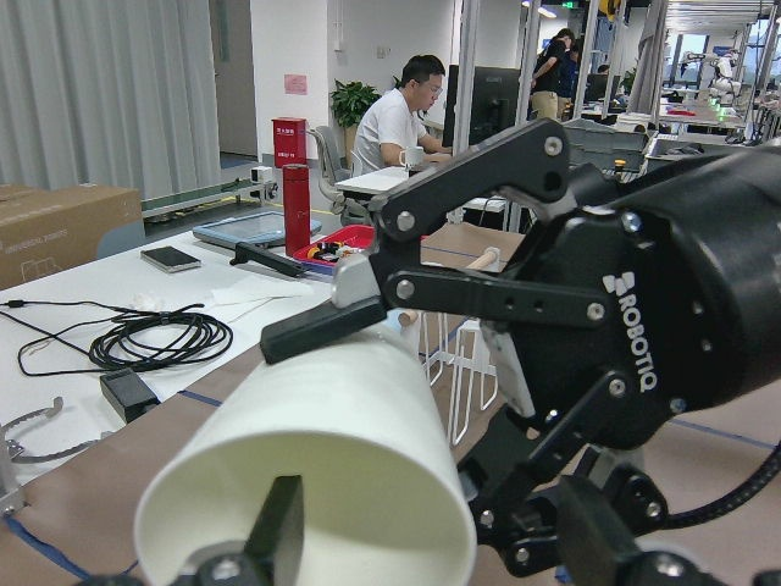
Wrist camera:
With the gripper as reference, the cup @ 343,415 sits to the left.
